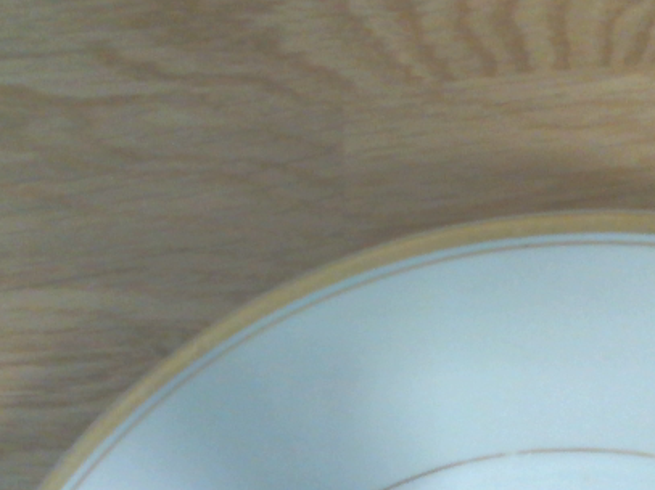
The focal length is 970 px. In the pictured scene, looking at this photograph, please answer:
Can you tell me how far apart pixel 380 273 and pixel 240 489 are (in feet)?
0.161

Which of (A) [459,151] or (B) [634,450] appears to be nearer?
(B) [634,450]

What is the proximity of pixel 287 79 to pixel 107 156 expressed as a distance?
4.4cm

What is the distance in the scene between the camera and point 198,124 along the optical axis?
219mm

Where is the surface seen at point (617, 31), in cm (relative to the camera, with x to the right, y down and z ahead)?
(6.0, -4.4, 20.6)

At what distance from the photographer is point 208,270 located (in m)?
0.213

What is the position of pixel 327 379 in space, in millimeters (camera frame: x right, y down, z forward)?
(0, 25, 182)

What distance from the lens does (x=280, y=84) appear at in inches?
8.53

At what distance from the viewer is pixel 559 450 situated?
0.603ft

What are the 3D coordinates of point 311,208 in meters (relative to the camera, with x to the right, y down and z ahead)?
(-0.003, -0.008, 0.211)

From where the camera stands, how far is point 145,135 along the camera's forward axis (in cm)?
22.0

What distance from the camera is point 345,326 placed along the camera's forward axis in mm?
182

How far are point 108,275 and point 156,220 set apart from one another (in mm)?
16

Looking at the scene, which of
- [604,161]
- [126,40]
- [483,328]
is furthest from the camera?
[126,40]

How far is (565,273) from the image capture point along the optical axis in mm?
175

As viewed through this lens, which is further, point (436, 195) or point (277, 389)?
point (436, 195)

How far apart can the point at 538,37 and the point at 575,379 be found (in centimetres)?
7.5

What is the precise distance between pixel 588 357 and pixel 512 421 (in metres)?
0.019

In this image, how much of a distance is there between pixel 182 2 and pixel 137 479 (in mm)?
107

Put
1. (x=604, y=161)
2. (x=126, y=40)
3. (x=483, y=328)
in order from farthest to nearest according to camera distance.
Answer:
(x=126, y=40) → (x=604, y=161) → (x=483, y=328)

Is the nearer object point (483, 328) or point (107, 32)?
point (483, 328)

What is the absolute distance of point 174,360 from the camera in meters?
0.185

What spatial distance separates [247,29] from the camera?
0.220m
